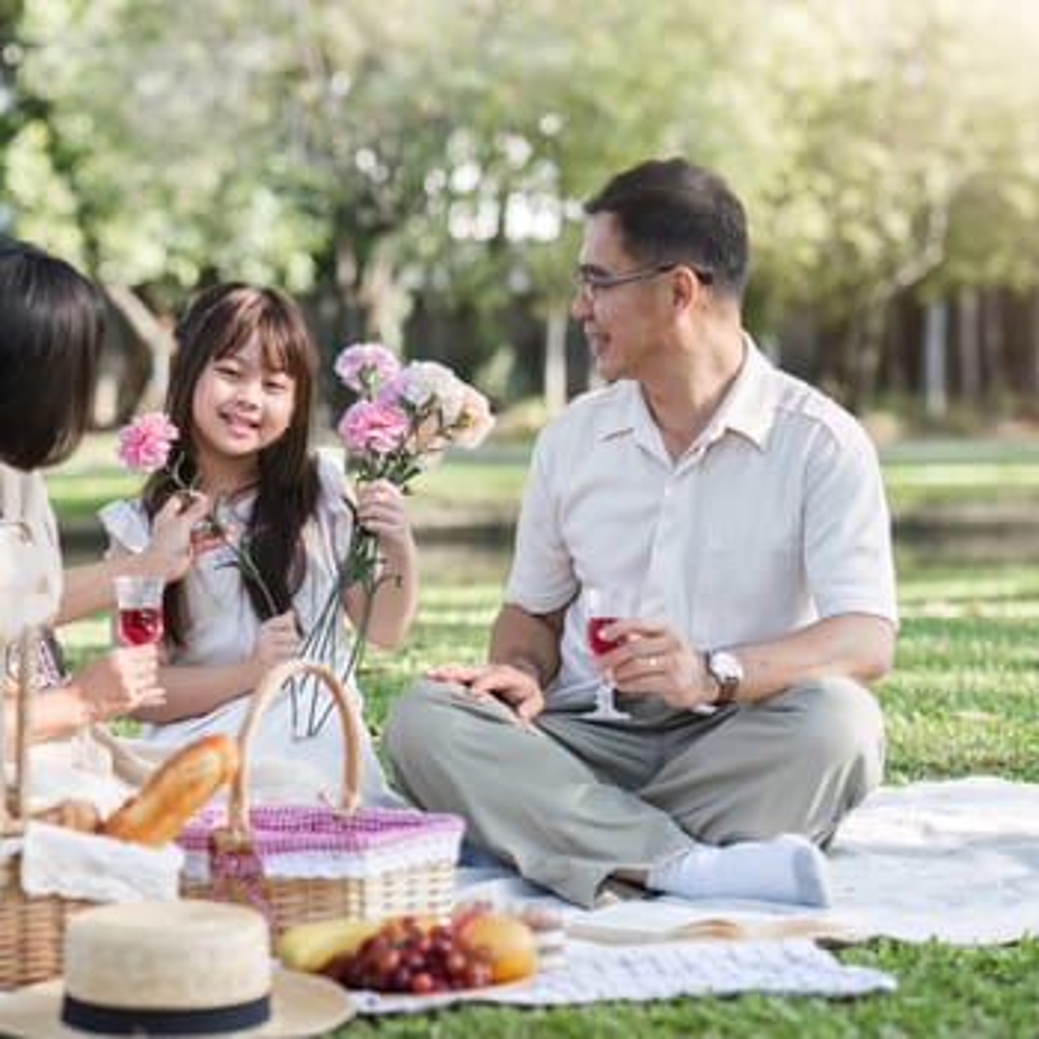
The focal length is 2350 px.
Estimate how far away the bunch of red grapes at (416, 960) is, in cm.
368.2
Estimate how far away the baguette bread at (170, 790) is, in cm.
375.8
